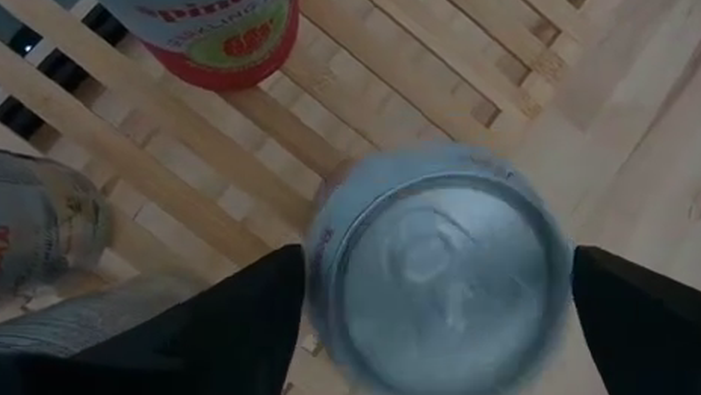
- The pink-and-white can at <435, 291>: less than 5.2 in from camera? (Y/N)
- Y
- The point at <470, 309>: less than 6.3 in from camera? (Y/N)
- Y
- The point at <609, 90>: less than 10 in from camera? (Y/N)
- N
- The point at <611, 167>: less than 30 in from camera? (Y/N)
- Y
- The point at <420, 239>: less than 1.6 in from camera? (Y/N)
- N
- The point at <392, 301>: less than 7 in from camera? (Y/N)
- Y
